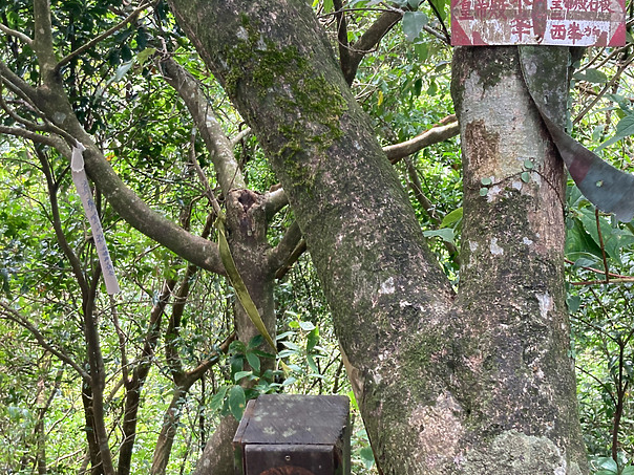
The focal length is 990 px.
Judging from the image, the white ribbon on branch is about 0.28 meters long.
From where the picture was taken, the red sign is about 1.26 meters away.
